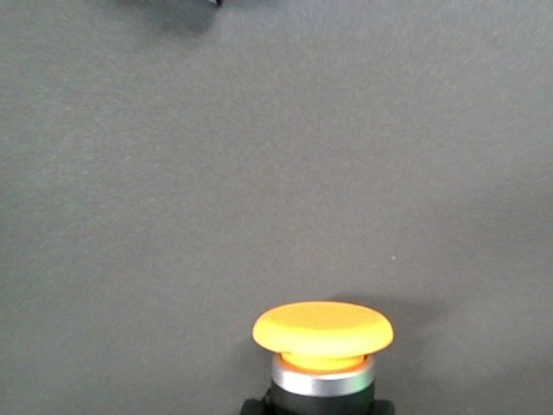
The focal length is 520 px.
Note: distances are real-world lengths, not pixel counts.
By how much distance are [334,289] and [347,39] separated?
83mm

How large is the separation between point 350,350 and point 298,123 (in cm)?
8.0

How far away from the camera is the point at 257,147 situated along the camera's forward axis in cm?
18.0

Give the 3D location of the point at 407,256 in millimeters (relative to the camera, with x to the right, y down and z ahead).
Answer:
(45, 17, 176)

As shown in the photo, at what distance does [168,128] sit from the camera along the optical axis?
0.598 ft

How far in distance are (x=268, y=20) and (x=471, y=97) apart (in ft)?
0.235

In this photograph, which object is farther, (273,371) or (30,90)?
(30,90)

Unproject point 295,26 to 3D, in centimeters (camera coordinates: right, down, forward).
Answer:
(0.7, -5.9, 17.6)

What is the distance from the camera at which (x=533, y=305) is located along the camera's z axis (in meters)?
0.172

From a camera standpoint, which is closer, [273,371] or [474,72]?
[273,371]

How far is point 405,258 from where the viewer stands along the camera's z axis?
0.578 ft

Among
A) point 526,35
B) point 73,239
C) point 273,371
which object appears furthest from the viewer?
point 73,239

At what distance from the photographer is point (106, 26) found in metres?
0.182

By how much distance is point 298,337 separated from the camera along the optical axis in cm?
13.6

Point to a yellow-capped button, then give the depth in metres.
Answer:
(320, 332), 0.137 metres

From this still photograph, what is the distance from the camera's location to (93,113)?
185 mm

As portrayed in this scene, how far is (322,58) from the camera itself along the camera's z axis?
0.576 ft

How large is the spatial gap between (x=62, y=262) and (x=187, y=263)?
0.043 m
